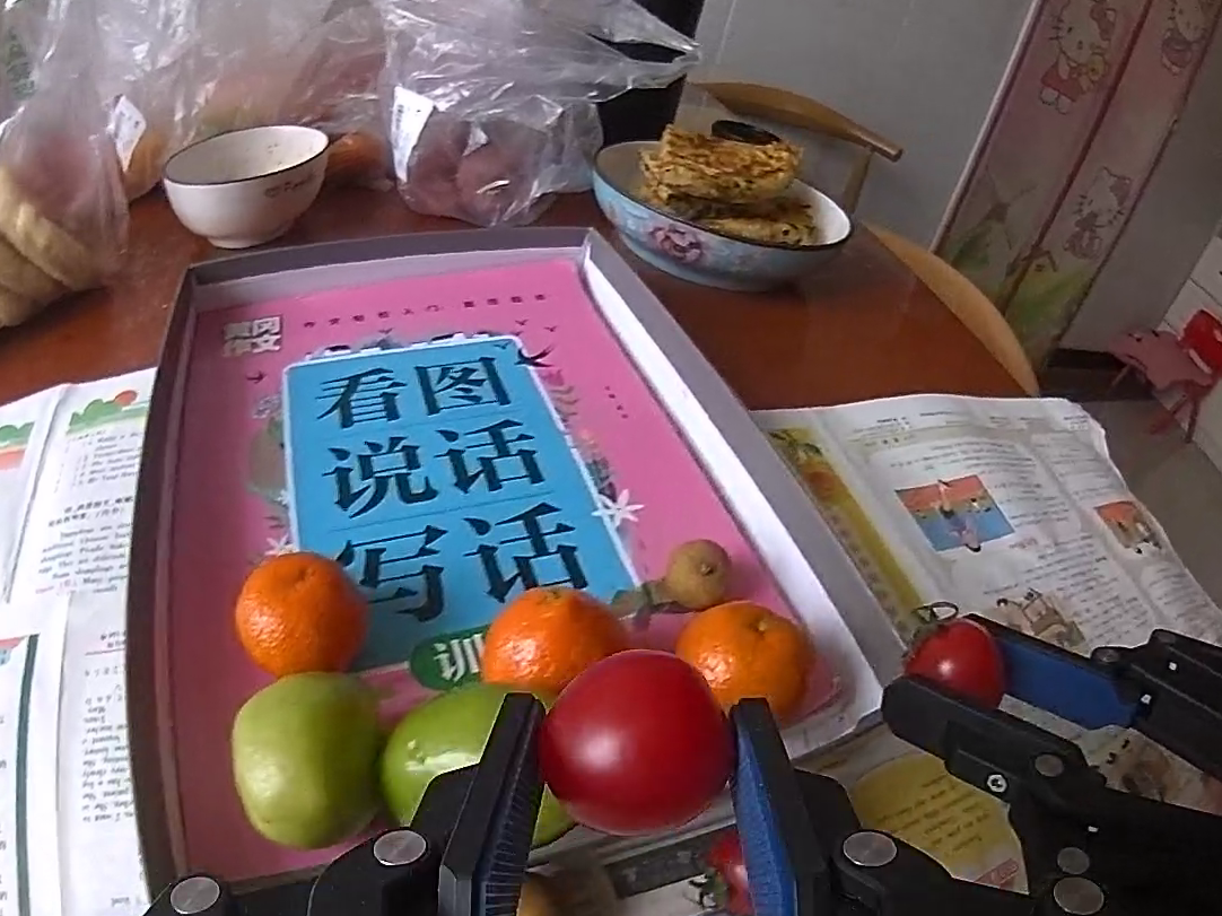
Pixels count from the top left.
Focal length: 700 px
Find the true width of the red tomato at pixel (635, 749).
3.0 cm.
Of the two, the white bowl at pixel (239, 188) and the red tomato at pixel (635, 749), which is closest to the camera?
The red tomato.
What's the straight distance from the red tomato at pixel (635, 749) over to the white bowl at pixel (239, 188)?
39.3 cm.
